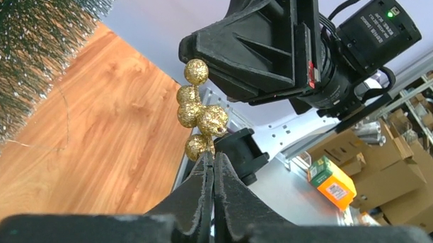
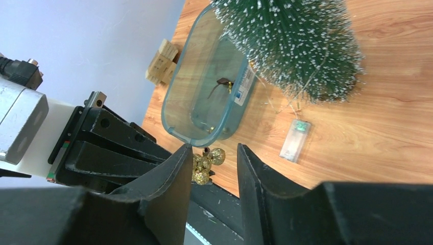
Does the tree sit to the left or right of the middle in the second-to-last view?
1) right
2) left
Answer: 2
